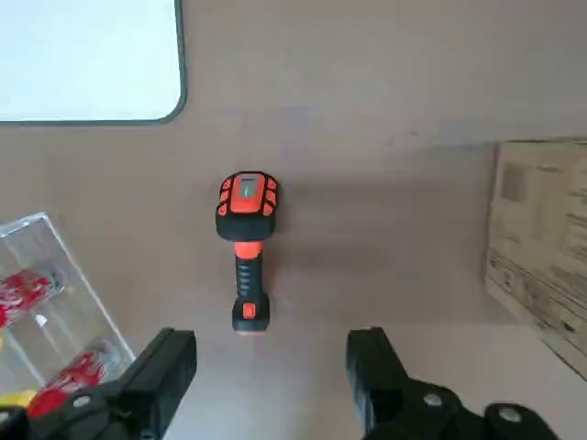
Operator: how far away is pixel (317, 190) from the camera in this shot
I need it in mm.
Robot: 467
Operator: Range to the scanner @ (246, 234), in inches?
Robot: 15.4
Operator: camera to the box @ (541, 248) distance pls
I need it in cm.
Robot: 35.3
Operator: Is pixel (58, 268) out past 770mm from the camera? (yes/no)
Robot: No
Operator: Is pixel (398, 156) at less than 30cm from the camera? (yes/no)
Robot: No
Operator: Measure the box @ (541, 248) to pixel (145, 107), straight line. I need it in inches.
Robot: 18.9
